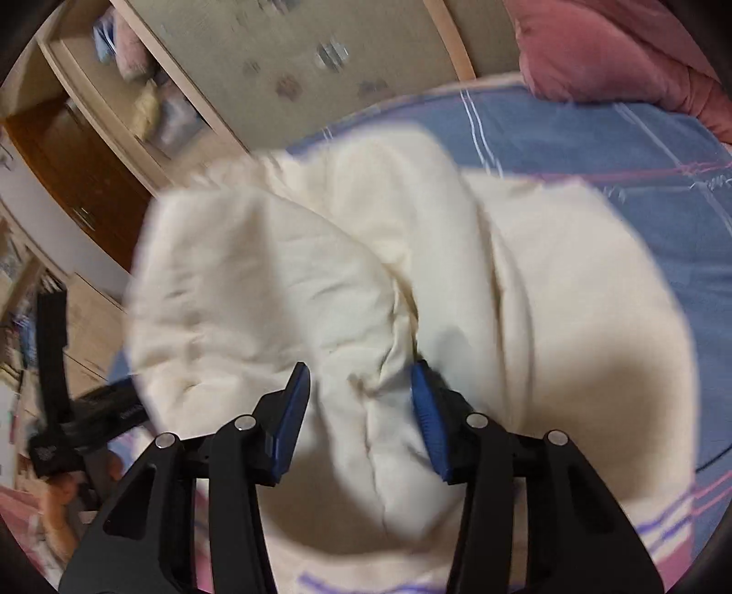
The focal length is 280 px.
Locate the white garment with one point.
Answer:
(366,283)

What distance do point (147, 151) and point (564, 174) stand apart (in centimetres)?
145.0

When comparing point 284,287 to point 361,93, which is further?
point 361,93

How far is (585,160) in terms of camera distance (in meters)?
0.230

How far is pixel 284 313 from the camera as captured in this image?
0.160 m

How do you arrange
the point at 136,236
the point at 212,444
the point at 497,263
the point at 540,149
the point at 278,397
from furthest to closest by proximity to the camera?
the point at 136,236, the point at 540,149, the point at 497,263, the point at 278,397, the point at 212,444

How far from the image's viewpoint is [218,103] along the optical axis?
682 millimetres

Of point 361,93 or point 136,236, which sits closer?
point 361,93

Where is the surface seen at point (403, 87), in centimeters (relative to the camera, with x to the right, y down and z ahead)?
(12.1, -60.5, 63.5)

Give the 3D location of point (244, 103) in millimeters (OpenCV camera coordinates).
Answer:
(-380, -633, 696)

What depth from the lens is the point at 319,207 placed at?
0.613 ft

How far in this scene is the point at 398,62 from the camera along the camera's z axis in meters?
0.569

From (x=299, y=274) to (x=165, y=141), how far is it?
4.191ft

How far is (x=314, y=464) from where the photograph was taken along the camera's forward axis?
0.109 metres

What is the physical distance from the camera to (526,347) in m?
0.116

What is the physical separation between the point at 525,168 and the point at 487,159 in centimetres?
5.4

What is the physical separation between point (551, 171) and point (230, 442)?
1.190 feet

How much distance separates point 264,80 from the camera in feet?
2.067
